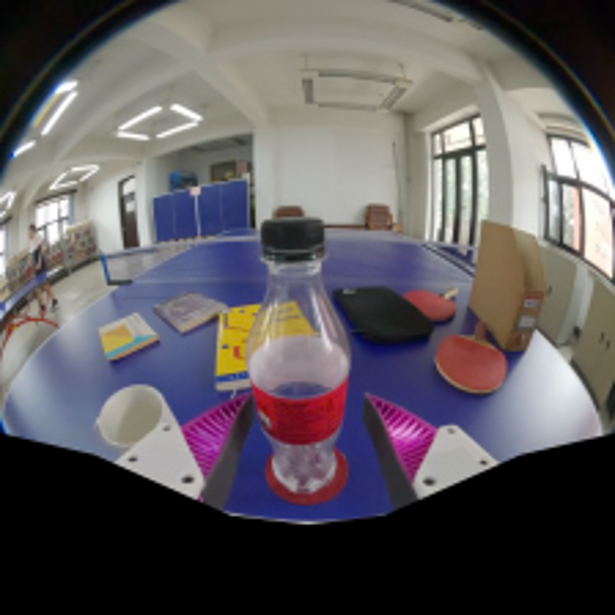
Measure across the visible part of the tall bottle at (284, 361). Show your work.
Real size ≈ 5.5 cm
Endpoints: (248, 361), (350, 361)
Size in the image = 350 - 248 = 102 px
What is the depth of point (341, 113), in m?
4.536
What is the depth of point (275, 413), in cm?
12.3
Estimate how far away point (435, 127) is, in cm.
349.3
